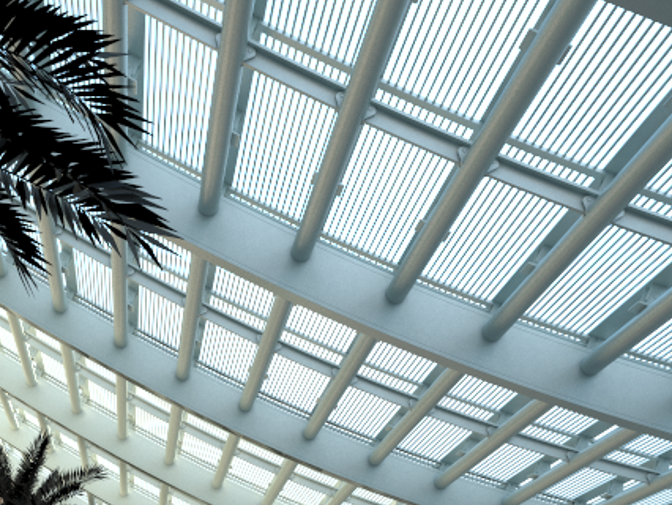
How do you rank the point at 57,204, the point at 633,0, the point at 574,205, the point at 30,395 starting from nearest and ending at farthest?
1. the point at 633,0
2. the point at 57,204
3. the point at 574,205
4. the point at 30,395

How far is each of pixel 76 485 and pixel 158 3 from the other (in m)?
14.9

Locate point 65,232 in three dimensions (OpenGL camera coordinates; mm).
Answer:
(-3122, 258, -16231)

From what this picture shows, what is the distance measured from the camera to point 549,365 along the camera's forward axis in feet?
43.2

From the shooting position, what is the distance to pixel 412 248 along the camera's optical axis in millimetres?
12023

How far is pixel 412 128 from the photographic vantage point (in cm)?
1048

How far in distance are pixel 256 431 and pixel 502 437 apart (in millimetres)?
4156

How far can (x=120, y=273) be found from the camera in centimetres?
1598

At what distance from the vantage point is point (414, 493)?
61.6 ft

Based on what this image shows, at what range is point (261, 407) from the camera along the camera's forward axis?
18.9 meters

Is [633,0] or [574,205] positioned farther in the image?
[574,205]

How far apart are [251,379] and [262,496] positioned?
778 centimetres

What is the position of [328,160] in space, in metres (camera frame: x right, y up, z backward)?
(-0.07, 0.68, -11.08)

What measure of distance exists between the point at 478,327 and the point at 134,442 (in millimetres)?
12640

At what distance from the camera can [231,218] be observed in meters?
13.2

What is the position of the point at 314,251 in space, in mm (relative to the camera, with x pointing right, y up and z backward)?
(-201, 1, -13201)

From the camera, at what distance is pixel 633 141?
397 inches

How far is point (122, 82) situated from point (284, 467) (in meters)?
10.4

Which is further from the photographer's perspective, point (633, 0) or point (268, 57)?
point (268, 57)

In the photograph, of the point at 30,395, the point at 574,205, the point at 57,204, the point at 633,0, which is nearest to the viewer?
the point at 633,0

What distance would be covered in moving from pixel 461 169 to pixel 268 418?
8.99 m

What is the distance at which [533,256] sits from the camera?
12.2 metres
